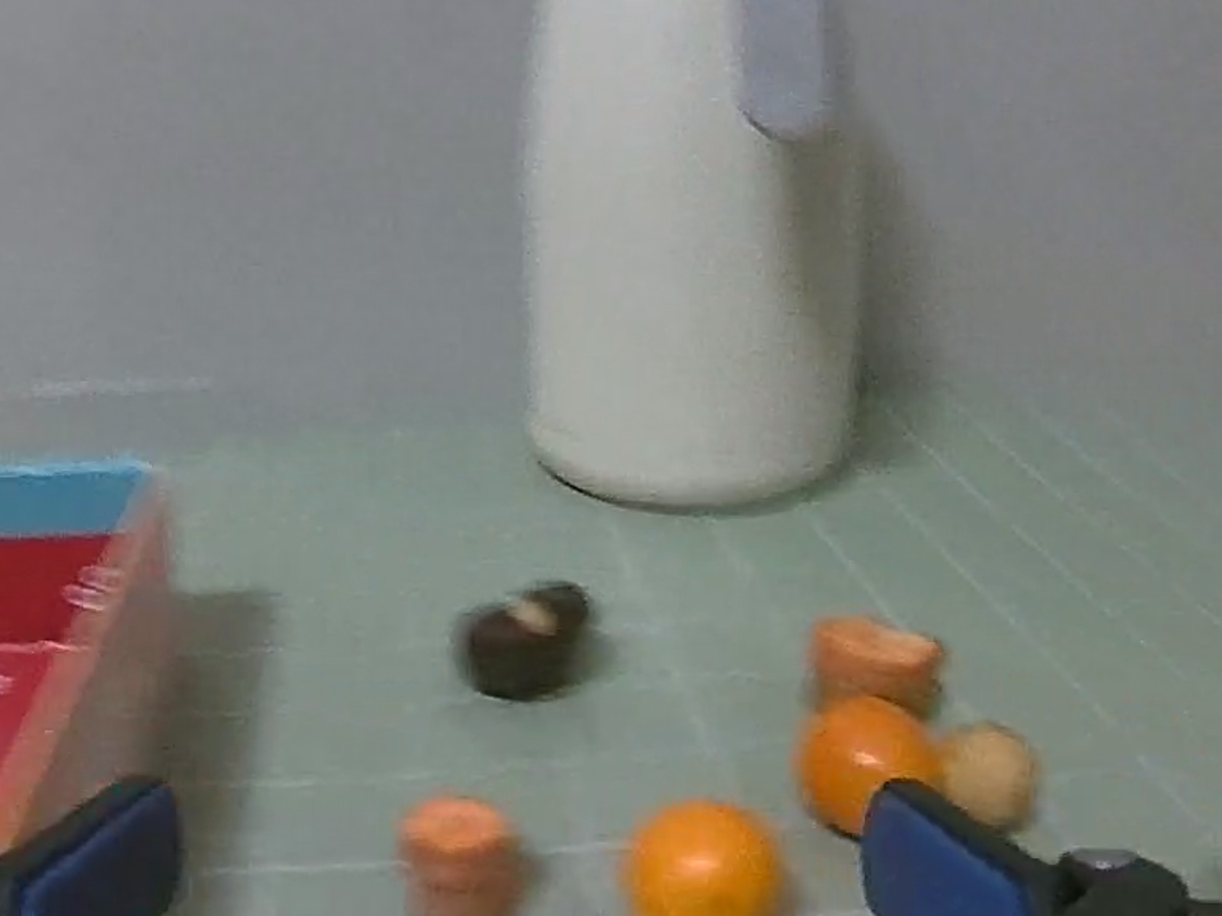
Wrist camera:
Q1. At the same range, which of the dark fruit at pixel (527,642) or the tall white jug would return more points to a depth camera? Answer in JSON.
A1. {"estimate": "the tall white jug"}

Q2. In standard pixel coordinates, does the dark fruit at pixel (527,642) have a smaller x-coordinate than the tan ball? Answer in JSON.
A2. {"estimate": "yes"}

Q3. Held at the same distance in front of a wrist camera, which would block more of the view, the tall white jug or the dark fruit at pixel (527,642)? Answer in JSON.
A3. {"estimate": "the tall white jug"}

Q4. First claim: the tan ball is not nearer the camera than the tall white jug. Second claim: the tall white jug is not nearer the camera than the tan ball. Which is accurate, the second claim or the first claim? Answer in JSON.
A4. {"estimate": "the second claim"}

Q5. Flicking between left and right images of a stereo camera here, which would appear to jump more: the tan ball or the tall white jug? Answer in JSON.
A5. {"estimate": "the tan ball"}

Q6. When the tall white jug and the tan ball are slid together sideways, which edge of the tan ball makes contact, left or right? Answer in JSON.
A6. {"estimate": "left"}

